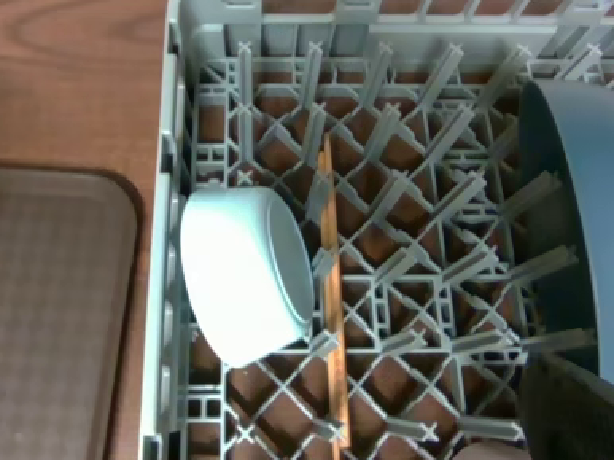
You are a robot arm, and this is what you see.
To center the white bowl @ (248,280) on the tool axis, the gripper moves 0.5cm to the left and 8.9cm down.
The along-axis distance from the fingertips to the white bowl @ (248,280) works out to 17.8cm.
